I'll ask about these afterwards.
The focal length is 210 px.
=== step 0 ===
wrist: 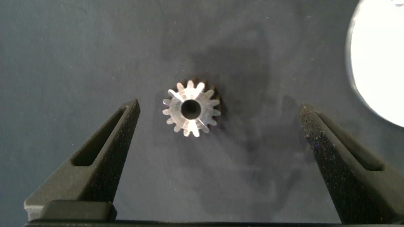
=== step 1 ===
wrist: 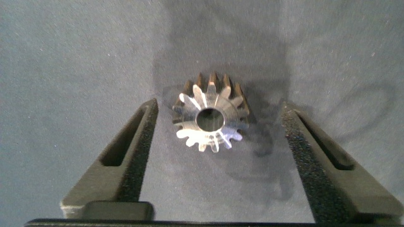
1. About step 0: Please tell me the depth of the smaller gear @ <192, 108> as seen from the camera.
6.0 inches
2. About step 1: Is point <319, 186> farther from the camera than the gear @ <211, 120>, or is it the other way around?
the gear @ <211, 120>
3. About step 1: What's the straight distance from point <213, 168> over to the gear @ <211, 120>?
2.1 inches
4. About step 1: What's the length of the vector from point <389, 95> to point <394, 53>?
1.0 inches
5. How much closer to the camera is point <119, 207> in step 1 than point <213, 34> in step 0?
3.7 inches
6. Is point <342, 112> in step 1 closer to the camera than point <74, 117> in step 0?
yes
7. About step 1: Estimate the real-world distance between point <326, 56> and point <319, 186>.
3.0 inches
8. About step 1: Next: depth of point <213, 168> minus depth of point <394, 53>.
1.6 inches
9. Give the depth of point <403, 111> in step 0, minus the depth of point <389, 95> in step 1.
1.1 inches
